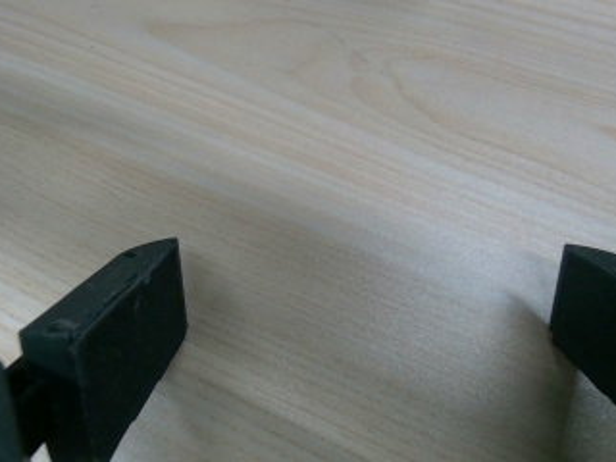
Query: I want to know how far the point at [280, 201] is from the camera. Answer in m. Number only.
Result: 0.118
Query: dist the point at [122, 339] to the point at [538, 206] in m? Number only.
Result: 0.107
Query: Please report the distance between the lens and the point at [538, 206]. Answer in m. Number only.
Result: 0.114
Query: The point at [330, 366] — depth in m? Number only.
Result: 0.096
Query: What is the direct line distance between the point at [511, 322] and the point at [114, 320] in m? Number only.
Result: 0.086
